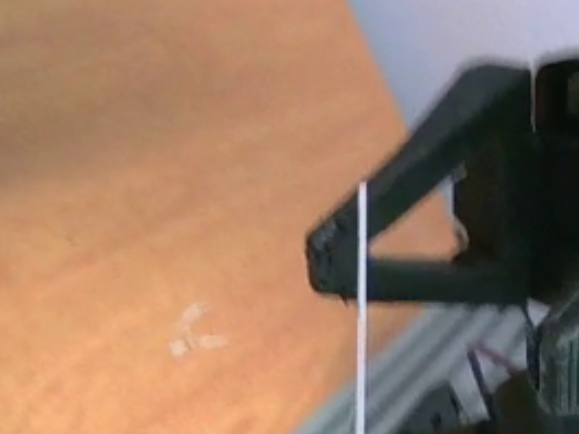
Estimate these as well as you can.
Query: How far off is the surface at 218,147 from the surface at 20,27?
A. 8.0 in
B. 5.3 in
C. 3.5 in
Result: B.
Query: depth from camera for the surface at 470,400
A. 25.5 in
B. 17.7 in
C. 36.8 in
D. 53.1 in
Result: A.
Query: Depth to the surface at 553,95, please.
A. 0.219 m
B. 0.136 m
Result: A.
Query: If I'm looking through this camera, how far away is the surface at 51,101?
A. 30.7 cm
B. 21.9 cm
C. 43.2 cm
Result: C.
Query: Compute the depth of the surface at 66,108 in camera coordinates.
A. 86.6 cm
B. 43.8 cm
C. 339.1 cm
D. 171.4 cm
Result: B.
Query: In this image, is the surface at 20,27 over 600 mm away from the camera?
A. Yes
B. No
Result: B.
